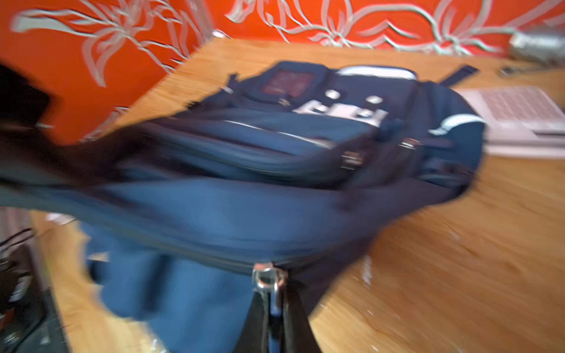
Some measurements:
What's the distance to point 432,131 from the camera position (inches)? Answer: 10.3 inches
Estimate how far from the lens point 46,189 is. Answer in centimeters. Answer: 10.2 centimeters
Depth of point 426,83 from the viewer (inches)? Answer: 12.5 inches
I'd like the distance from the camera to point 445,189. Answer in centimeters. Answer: 21.9 centimeters
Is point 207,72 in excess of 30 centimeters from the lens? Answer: Yep
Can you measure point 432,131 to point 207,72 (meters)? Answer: 0.580 meters
